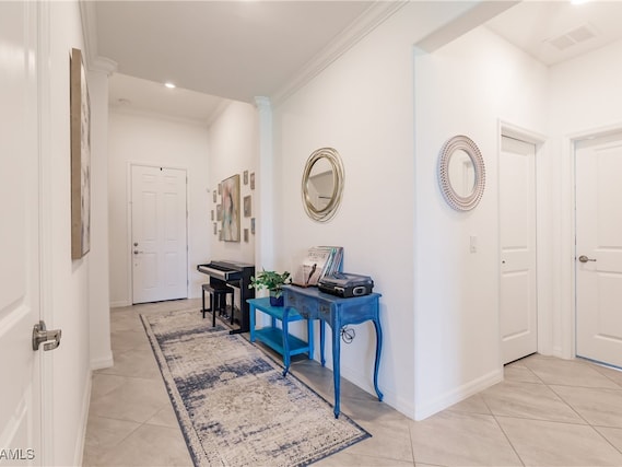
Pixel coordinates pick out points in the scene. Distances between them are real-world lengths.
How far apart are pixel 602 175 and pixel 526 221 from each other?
0.68m

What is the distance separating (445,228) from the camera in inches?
84.1

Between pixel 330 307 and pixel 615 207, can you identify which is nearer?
pixel 330 307

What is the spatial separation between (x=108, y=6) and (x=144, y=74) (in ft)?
3.10

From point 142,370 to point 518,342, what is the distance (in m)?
3.33

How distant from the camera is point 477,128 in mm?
2359

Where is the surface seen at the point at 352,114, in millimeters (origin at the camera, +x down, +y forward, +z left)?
(-920, 2448, -320)

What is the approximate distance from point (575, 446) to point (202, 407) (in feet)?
7.19

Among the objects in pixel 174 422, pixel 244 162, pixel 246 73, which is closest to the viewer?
pixel 174 422

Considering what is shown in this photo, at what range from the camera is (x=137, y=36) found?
2394 mm

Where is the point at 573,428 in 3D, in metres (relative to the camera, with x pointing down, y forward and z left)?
(1.16, 1.90, -1.56)

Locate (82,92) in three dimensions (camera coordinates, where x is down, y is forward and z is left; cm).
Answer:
(-71, 158, 115)

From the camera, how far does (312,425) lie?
1.91 m

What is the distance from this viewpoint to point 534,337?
3039mm

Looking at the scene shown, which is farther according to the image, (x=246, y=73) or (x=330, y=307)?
(x=246, y=73)

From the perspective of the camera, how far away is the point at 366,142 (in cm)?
231

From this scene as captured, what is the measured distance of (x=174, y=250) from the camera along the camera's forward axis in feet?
17.7

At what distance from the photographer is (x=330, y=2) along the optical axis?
2.10 m

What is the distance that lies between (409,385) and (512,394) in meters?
0.89

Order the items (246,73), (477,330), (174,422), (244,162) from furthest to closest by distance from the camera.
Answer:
(244,162) > (246,73) > (477,330) > (174,422)

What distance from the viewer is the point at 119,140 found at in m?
4.93

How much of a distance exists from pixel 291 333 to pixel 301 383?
2.85ft

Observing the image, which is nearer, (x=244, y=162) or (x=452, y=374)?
(x=452, y=374)
